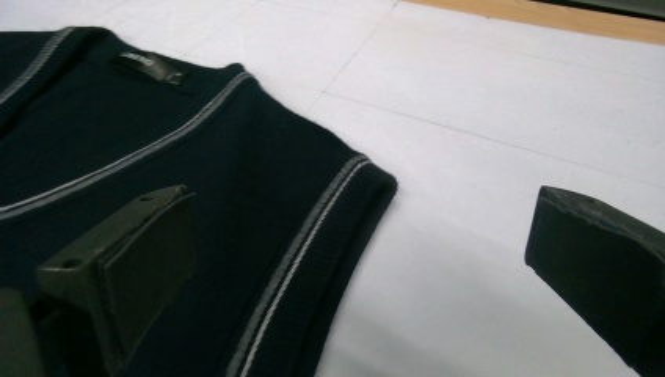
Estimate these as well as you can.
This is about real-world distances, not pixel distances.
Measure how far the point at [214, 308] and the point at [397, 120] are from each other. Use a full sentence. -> The distance of the point at [214, 308] from the point at [397, 120] is about 0.146 meters.
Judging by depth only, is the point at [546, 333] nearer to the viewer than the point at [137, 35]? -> Yes
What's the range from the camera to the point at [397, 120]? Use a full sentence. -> The image puts the point at [397, 120] at a depth of 0.210 meters.
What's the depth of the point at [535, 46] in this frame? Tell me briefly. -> The depth at the point at [535, 46] is 0.258 meters.
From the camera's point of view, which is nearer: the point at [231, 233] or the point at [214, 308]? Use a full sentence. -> Between the point at [214, 308] and the point at [231, 233], the nearer to the camera turns out to be the point at [214, 308].
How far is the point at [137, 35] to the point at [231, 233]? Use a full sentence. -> The point at [231, 233] lies at a distance from the point at [137, 35] of about 0.226 meters.
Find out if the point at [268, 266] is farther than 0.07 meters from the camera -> Yes
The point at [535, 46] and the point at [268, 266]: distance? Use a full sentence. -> distance from the point at [535, 46] to the point at [268, 266] is roughly 0.257 meters
